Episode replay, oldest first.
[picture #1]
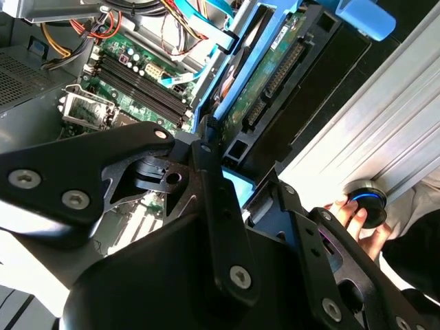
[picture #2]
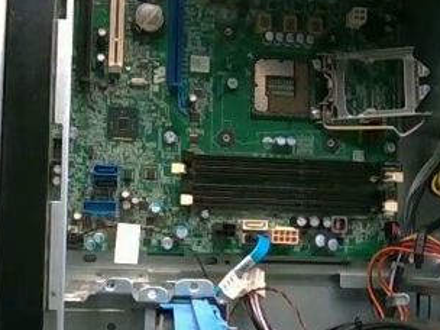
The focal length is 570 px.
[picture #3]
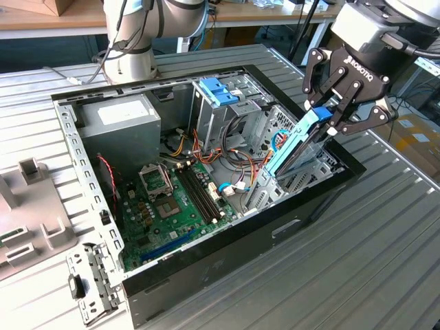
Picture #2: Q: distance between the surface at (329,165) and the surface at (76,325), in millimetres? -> 207 millimetres
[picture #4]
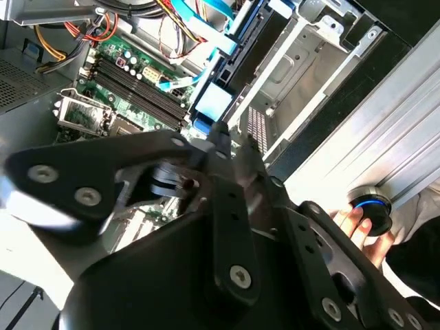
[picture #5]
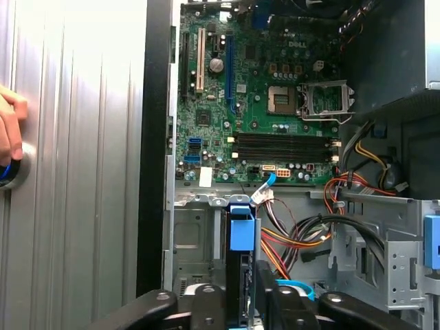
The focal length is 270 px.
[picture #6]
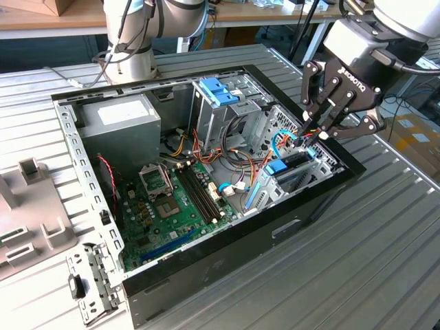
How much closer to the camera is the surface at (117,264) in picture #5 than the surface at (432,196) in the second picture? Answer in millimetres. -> 57 millimetres
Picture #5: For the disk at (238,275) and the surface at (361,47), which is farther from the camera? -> the surface at (361,47)
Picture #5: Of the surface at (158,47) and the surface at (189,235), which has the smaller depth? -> the surface at (158,47)
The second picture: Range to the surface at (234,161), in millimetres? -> 396 millimetres
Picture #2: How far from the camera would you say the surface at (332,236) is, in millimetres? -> 406 millimetres
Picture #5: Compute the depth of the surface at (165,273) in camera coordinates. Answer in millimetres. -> 215 millimetres
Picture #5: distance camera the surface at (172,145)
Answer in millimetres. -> 221 millimetres
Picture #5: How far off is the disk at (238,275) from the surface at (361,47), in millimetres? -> 328 millimetres
